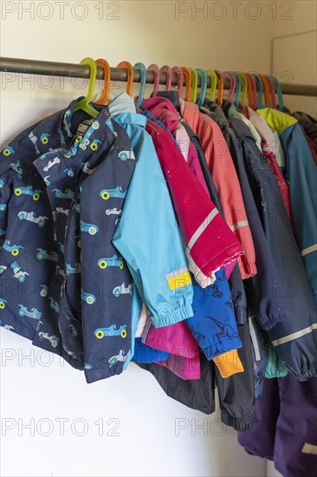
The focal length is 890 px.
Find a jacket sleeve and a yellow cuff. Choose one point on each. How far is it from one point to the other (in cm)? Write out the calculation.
Jacket sleeve: at (154, 241), depth: about 154.6 cm
Yellow cuff: at (229, 363), depth: about 157.9 cm
Offset across the image: about 25.4 cm
Depth offset = 157.9 - 154.6 = 3.3 cm
Distance = sqrt(offset across the image^2 + depth offset^2) = sqrt(25.4^2 + 3.3^2) = 25.6 cm
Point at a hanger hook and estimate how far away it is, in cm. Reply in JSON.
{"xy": [141, 83], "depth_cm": 173.3}
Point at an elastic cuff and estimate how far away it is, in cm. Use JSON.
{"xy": [172, 316], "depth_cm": 154.8}
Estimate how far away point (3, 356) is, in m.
1.888
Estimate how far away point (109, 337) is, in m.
1.542
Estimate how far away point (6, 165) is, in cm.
171.7
